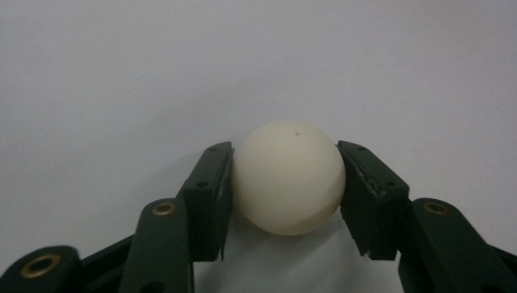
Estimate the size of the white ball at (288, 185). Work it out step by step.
Physical span ≈ 3.4 cm
Edge pixels: (288, 122), (288, 235)
Span in pixels = 235 − 122 = 113 px
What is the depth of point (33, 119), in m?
0.12
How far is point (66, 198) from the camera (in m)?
0.10
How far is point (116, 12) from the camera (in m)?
0.16
